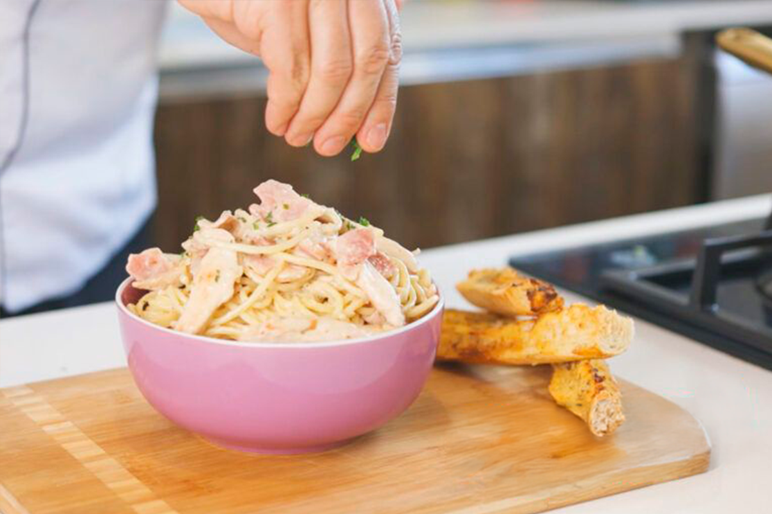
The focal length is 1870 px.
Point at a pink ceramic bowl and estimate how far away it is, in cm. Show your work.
Location: (278, 383)
Edge pixels: (132, 374), (421, 385)
Size in pixels = √((421 - 132)² + (385 - 374)²) = 289 px
Physical size ≈ 14.6 cm
Depth = focal length · physical size / size in pixels = 1870 · 14.6 / 289 = 94.5 cm
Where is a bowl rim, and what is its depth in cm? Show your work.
Location: (275, 344)
Edge pixels: (119, 309), (432, 318)
Size in pixels = √((432 - 119)² + (318 - 309)²) = 313 px
Physical size ≈ 16.2 cm
Depth = focal length · physical size / size in pixels = 1870 · 16.2 / 313 = 96.8 cm
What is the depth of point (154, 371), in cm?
95.4
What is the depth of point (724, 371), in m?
1.112
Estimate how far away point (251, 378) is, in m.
0.931
